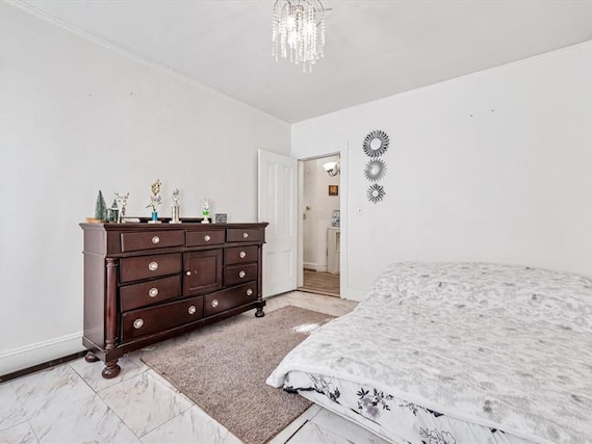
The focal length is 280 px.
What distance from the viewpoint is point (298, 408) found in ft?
4.98

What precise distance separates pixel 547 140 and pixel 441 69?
116 cm

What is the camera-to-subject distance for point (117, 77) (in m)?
2.37

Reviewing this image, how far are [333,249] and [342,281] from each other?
2.20m

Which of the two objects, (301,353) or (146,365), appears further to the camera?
(146,365)

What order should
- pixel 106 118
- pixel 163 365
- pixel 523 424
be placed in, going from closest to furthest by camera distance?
pixel 523 424, pixel 163 365, pixel 106 118

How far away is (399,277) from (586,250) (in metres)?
1.53

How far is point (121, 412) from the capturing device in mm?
1485

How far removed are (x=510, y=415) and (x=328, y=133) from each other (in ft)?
11.6

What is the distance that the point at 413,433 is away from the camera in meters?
1.11

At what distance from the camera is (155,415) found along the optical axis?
4.82 feet

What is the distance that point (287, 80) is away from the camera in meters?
2.95

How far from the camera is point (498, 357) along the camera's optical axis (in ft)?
4.47

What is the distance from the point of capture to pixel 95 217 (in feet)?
7.04

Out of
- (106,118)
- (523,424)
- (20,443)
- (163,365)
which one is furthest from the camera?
(106,118)

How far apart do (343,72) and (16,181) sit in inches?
112

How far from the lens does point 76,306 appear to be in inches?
83.9

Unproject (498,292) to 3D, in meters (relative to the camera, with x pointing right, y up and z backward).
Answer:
(1.52, -0.53, -2.08)

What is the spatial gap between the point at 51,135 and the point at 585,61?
4.32 meters

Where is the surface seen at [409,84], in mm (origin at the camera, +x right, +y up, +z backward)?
(1260, 1526, -3074)

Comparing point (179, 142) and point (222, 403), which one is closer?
point (222, 403)

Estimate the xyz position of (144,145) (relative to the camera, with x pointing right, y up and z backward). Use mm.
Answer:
(-1404, 711, -2541)
